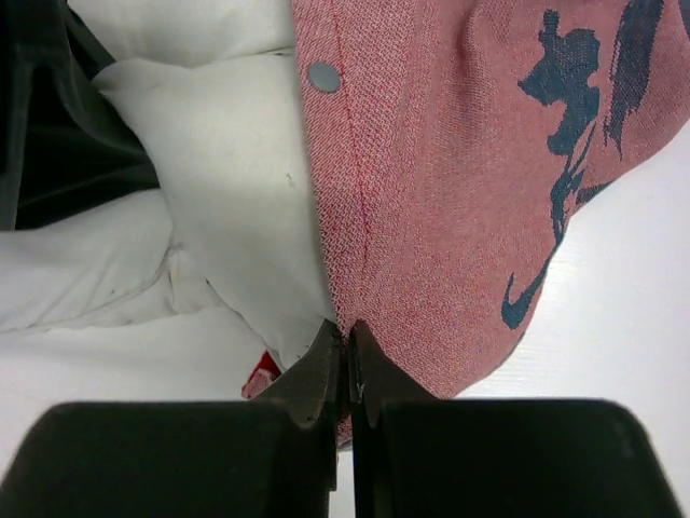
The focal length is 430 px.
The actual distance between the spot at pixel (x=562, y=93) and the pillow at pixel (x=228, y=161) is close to 21 cm.
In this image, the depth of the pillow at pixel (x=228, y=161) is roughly 16 cm.
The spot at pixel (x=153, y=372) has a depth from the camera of 32 cm.
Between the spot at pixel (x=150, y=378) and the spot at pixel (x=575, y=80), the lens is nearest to the spot at pixel (x=575, y=80).
